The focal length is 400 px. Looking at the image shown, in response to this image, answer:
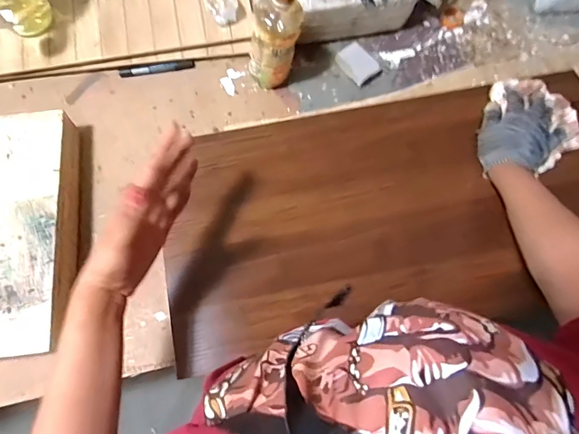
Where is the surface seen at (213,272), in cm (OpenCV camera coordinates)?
(-11.2, 7.6, 56.4)

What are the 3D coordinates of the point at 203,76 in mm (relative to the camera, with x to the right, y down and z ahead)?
(-156, -251, 671)

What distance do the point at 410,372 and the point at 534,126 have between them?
544 millimetres

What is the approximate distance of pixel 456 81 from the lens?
0.74 meters

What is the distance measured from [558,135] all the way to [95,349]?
27.71 inches

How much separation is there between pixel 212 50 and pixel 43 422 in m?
0.58

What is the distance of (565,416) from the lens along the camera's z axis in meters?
0.22

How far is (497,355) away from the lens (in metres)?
0.25

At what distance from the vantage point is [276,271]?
56.4 centimetres

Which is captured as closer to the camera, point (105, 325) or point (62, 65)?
point (105, 325)

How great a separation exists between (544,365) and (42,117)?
0.62 m

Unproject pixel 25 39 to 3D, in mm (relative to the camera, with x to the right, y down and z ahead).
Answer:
(-459, -309, 609)

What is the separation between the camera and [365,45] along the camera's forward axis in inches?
29.10

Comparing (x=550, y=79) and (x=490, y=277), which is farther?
(x=550, y=79)

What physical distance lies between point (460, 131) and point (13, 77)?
76.3 centimetres

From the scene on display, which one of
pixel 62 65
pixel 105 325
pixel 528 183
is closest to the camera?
pixel 105 325

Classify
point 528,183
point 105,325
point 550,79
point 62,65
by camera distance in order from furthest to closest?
point 550,79 → point 62,65 → point 528,183 → point 105,325

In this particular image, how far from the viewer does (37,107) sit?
2.024 feet

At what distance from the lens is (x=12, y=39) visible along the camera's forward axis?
60.4 centimetres

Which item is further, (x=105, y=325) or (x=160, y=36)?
(x=160, y=36)

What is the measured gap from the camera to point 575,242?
0.45m

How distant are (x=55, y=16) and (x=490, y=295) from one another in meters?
0.85

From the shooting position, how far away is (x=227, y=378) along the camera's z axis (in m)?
0.35
